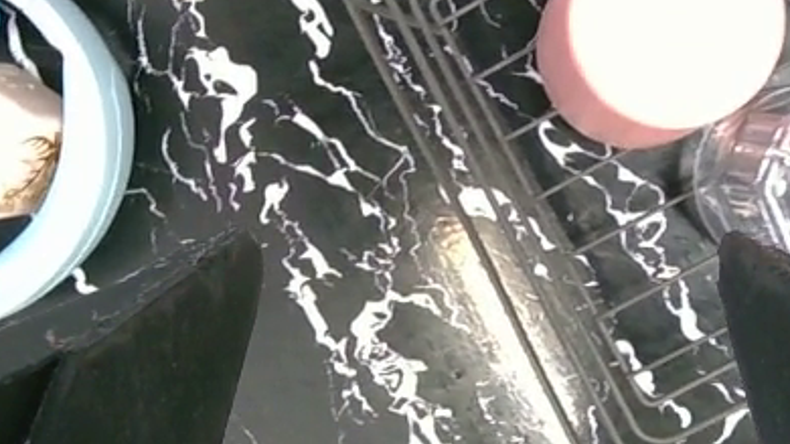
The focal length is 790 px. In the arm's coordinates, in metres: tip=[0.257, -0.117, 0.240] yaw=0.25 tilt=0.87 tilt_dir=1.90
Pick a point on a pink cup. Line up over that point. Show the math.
Pink cup: at (659, 35)
Going straight down, the gripper lands at: (546, 184)
Error right in the picture ≈ 0.038 m
Error up in the picture ≈ 0.050 m
Picture right, in the arm's axes = (cos(yaw), sin(yaw)) = (cos(0.25), sin(0.25)) = (0.969, 0.247)
Picture up, in the arm's axes = (-sin(yaw), cos(yaw)) = (-0.247, 0.969)
Move = error right × picture right + error up × picture up = 0.038 × (0.969, 0.247) + 0.050 × (-0.247, 0.969) = (0.024, 0.058) m
New position = tip + move = (0.257, -0.117) + (0.024, 0.058) = (0.281, -0.059) m
Distance to move = √(0.024² + 0.058²) = 0.063 m
Lined up before the move (within 0.02 m)? 0.063 ≥ 0.02, so no
